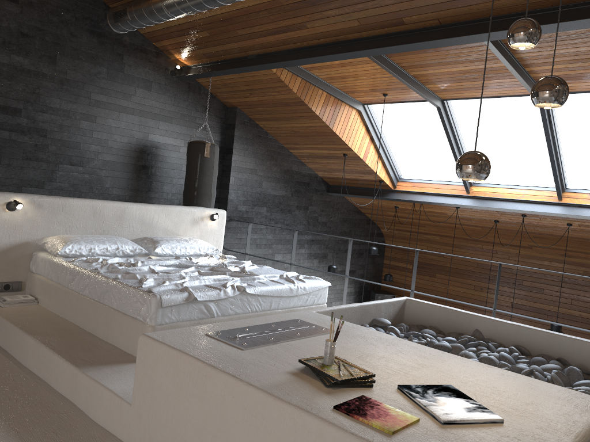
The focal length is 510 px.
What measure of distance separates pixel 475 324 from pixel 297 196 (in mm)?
5353

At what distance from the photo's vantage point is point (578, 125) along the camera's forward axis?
6.23m

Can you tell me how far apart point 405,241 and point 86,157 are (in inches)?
270

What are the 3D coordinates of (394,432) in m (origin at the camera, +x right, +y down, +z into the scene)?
(0.33, 0.71, 1.70)

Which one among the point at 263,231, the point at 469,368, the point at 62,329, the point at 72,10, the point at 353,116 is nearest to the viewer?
the point at 469,368

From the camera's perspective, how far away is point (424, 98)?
21.8 ft

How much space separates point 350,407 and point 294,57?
461cm

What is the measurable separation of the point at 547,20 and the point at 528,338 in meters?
2.43

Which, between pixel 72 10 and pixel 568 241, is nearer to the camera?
pixel 72 10

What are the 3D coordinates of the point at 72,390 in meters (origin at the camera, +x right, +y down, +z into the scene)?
(-1.31, 1.00, 3.00)

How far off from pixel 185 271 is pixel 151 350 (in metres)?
1.76

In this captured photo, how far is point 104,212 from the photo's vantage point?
4.98 metres

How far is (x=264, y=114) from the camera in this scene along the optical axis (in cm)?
771

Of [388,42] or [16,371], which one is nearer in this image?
[16,371]

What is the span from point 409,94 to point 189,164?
10.2 ft

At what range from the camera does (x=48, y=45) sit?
19.1 feet

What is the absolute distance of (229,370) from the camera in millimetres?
2146

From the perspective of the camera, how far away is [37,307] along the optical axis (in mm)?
4206

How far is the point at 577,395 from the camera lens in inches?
91.0

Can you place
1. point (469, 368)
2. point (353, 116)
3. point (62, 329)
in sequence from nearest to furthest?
point (469, 368)
point (62, 329)
point (353, 116)

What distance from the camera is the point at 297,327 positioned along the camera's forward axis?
296cm

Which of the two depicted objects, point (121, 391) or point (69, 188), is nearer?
point (121, 391)

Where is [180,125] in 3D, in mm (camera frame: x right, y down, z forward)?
(-1639, -1345, 7288)
